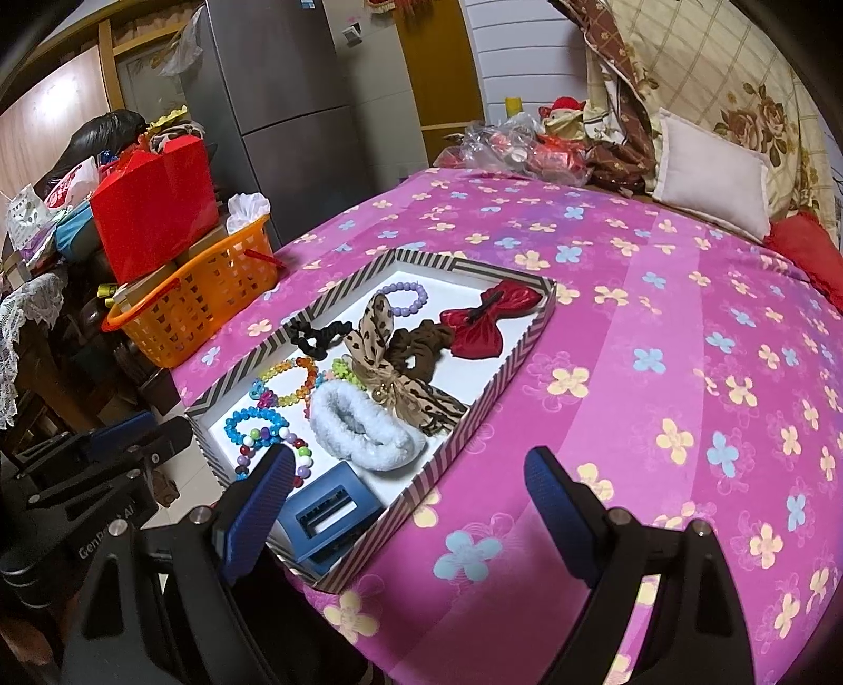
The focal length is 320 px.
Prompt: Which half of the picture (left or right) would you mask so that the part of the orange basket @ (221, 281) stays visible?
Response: right

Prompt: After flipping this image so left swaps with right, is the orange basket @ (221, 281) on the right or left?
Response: right

